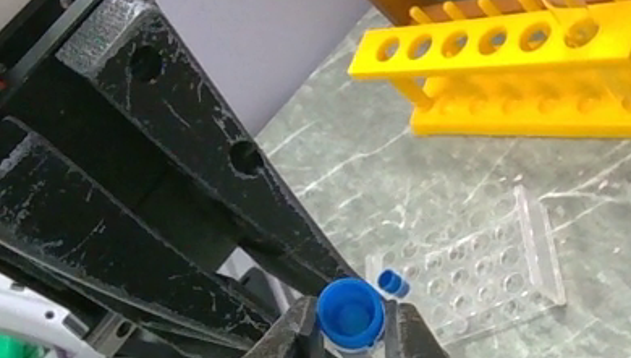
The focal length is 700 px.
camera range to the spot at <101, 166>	16.7 centimetres
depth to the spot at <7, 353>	74.5 centimetres
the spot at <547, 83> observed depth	50.0 centimetres
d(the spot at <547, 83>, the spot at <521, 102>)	2.3 centimetres
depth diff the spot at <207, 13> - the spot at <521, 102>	19.7 centimetres
